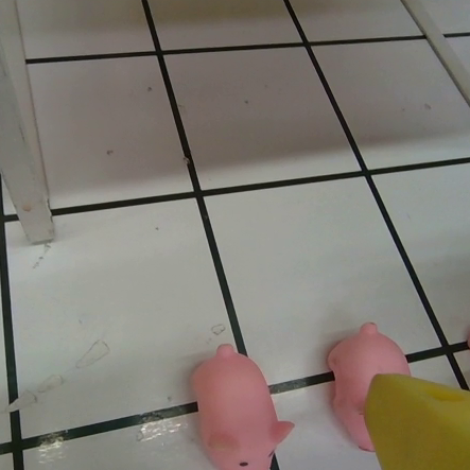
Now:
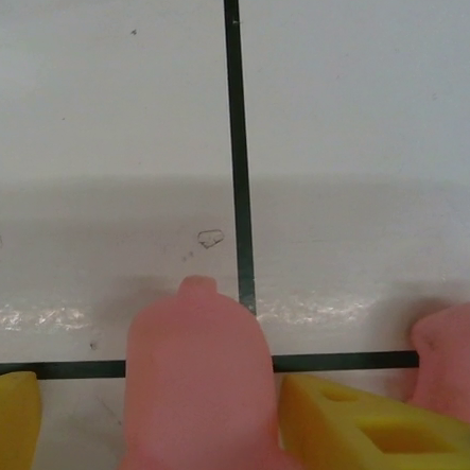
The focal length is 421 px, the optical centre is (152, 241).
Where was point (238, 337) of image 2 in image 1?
[248, 369]
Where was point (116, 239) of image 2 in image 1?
[169, 337]
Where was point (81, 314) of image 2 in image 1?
[159, 382]
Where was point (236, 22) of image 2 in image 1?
[207, 217]
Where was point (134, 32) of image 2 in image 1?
[157, 228]
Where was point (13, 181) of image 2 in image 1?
[109, 315]
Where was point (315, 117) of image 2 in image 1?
[255, 259]
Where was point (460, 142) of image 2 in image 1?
[326, 261]
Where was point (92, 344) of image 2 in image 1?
[169, 397]
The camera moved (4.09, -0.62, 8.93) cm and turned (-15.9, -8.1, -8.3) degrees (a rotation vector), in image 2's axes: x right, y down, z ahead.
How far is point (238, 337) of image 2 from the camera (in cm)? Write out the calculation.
In image 1: (248, 369)
Lens distortion: small
Corrected for the turn = (248, 369) rotated by (15.9, 8.1, 8.3) degrees = (296, 268)
Shift in y = 268 - 337 = -69 px
Pixels from centre = 268 - 241 = 27 px
Depth = (focal length * move down - pixels from centre * move ahead) / shift = (421 * (-0.62) - 27 * 8.93) / (-69) = (-261.02 - 241.11) / (-69) = -502.13 / (-69) = 7.3 cm
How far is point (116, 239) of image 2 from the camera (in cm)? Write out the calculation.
In image 1: (169, 337)
Lens distortion: small
Corrected for the turn = (169, 337) rotated by (15.9, 8.1, 8.3) degrees = (223, 225)
Shift in x = 223 - 116 = 107 px
Pixels from centre = 223 - 152 = 71 px
Depth = (focal length * move right - pixels from centre * move ahead) / shift = (421 * 4.09 - 71 * 8.93) / 107 = (1721.89 - 634.03) / 107 = 1087.86 / 107 = 10.2 cm
